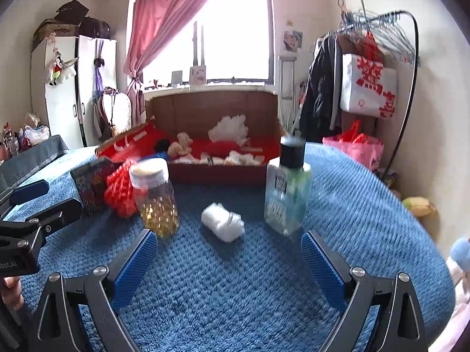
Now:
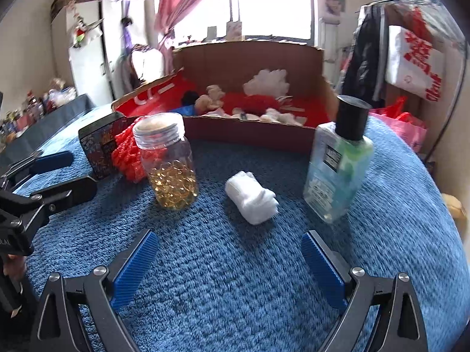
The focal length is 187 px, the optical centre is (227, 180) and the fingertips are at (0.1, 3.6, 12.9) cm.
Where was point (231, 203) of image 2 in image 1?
[207, 229]
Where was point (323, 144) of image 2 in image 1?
[273, 175]
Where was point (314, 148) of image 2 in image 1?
[267, 179]
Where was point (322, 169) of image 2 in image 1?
[275, 195]
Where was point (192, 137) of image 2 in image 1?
[172, 180]
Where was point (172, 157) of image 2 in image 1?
[158, 195]
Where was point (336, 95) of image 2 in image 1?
[287, 135]
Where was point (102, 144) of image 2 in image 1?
[93, 184]
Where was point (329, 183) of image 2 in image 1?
[281, 205]
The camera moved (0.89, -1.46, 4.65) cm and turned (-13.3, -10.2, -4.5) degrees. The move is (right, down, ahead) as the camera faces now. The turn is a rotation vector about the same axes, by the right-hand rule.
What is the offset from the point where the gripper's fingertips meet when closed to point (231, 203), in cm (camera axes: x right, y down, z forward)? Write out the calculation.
Same point in image 1: (207, 229)
Lens distortion: too large to triangulate
Depth by eye ≈ 16.9 cm
Right of the camera = (x - centre x) · depth / focal length = (231 - 227) · 16.9 / 187 = 0.4 cm
Down from the camera = (y - centre y) · depth / focal length = (203 - 180) · 16.9 / 187 = 2.1 cm
Offset = (right, down, depth) - fingertips = (0.4, 2.1, 16.9) - (0.1, 3.6, 12.9) = (0.3, -1.5, 4.0) cm
Between the fingers? no
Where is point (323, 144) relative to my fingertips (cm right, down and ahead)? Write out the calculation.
Same point in image 1: (273, 175)
Lens distortion: too large to triangulate
Depth by eye ≈ 12.6 cm
Right of the camera ≈ 7.2 cm
Down from the camera ≈ -2.7 cm
Offset = (right, down, depth) - fingertips = (7.2, -2.7, 12.6) - (0.1, 3.6, 12.9) = (7.1, -6.3, -0.3) cm
Between the fingers? no
